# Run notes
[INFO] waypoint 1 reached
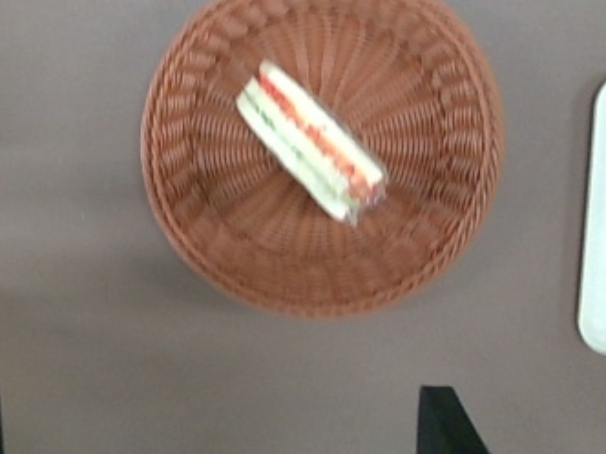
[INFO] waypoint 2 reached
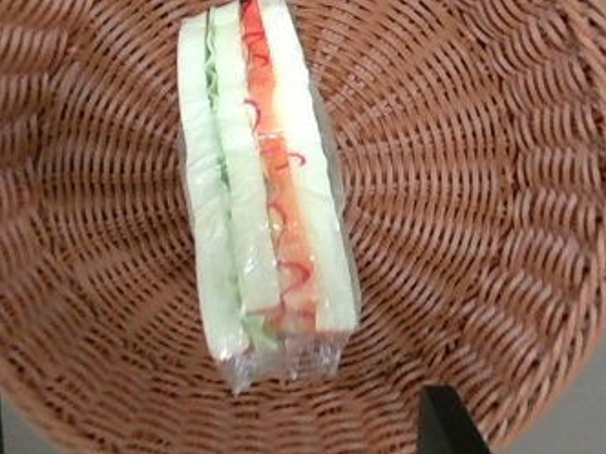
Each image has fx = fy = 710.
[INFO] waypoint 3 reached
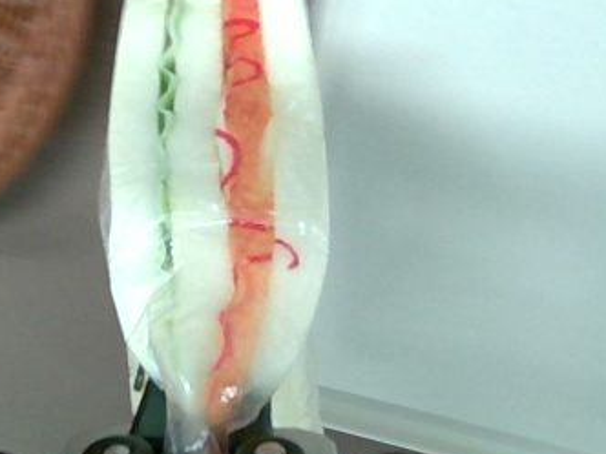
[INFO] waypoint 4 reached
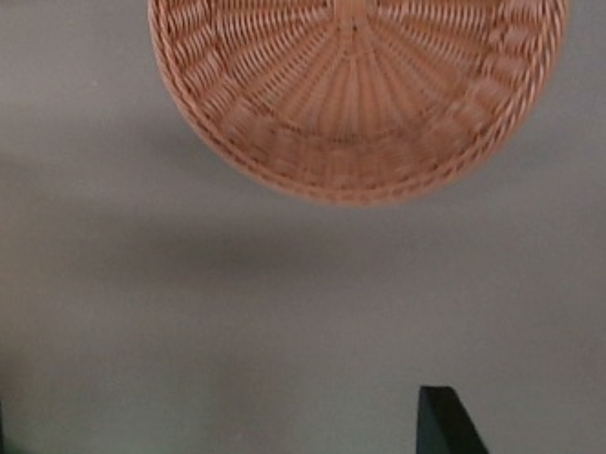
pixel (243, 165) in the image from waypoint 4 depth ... 53.7 cm
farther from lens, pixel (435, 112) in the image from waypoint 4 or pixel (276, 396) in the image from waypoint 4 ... pixel (276, 396) in the image from waypoint 4
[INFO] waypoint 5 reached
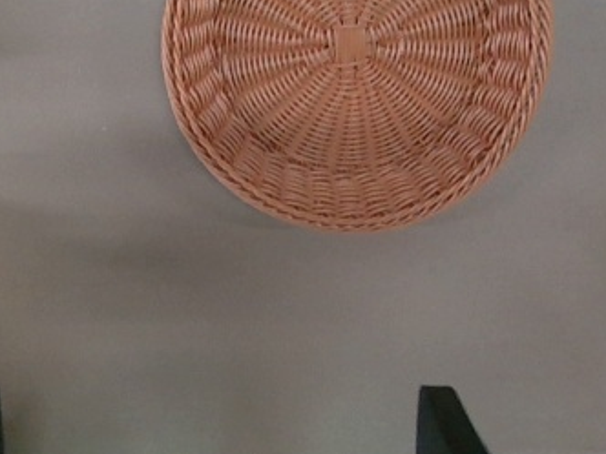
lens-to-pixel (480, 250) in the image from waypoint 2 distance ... 33.4 cm
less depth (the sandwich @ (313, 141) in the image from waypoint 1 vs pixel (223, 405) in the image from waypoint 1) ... the sandwich @ (313, 141) in the image from waypoint 1
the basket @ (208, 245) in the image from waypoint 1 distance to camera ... 60.8 cm
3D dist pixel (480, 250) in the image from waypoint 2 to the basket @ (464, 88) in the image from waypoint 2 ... 7.5 cm
